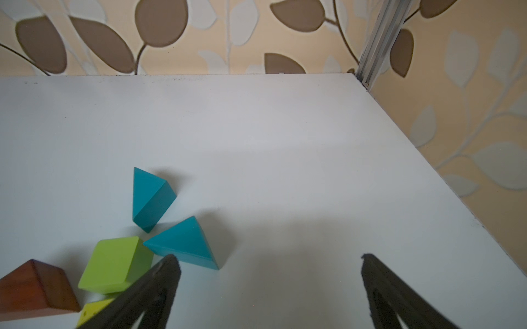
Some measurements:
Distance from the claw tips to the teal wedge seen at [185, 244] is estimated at 8.8 centimeters.
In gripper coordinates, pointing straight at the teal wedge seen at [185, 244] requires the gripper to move down.
